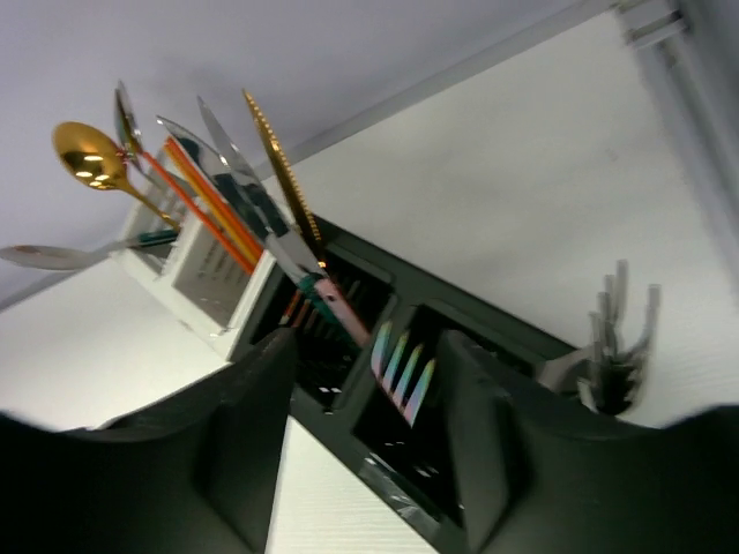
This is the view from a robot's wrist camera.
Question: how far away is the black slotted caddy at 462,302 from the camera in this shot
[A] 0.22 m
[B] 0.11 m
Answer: A

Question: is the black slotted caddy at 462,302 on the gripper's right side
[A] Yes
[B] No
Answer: A

